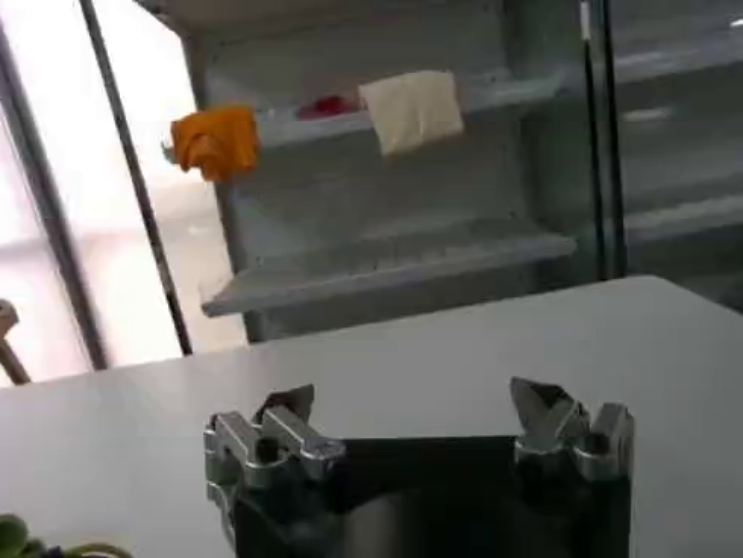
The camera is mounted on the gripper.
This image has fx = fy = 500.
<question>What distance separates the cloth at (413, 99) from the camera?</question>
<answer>From where the picture was taken, the cloth at (413, 99) is about 1.109 metres away.</answer>
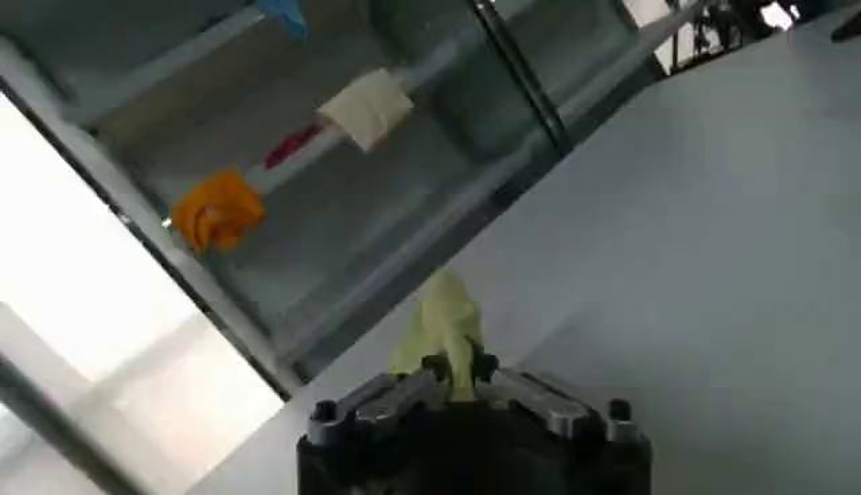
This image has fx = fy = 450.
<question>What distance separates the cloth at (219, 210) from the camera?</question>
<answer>From where the picture was taken, the cloth at (219, 210) is about 1.014 metres away.</answer>
